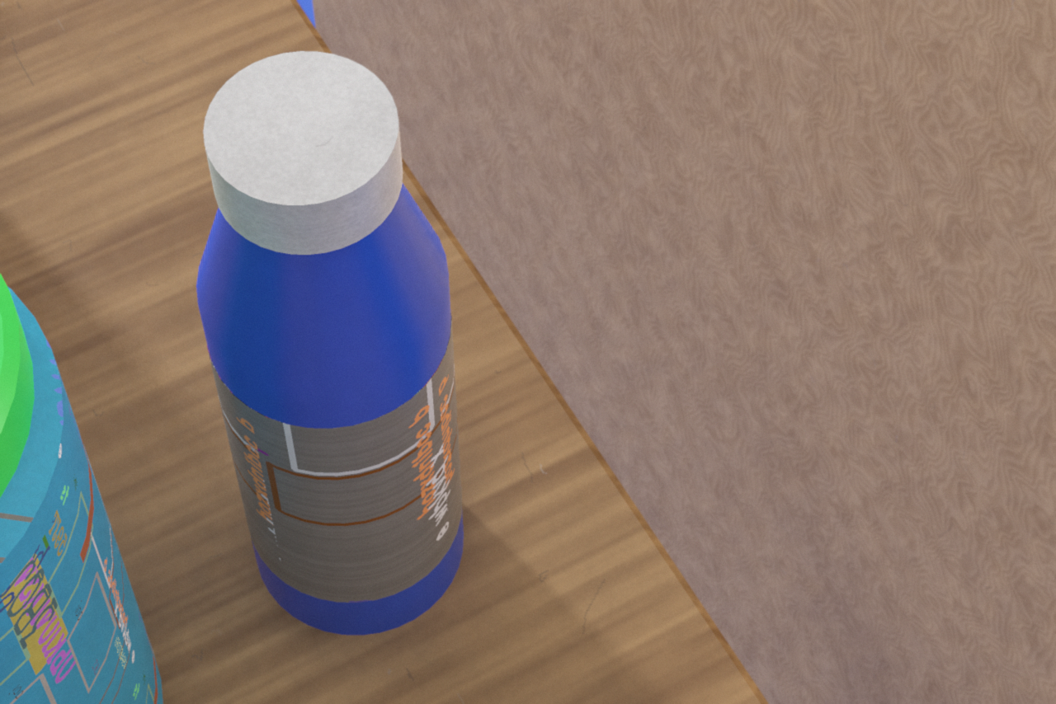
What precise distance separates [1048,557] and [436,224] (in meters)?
0.43

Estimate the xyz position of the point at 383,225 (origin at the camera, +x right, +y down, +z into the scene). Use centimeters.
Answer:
(-2.3, -2.0, 36.0)

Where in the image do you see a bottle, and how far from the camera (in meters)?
(331, 345), 0.367 meters

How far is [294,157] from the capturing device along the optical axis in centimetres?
34.6

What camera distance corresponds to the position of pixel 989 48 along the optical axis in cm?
73.7

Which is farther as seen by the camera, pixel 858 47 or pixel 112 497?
pixel 858 47

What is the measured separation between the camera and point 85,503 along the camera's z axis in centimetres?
36.2

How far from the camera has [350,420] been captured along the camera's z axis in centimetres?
38.3

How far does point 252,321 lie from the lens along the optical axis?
368mm

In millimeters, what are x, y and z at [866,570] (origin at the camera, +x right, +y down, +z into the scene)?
(155, 100, 1038)

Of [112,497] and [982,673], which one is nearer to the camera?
[112,497]

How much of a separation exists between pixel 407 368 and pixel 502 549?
0.09 metres

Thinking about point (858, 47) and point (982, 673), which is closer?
point (858, 47)

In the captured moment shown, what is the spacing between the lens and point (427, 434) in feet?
1.32

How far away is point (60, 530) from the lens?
1.144 feet

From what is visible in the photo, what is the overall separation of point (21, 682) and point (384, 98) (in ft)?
0.36

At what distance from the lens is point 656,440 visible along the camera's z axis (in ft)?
4.06
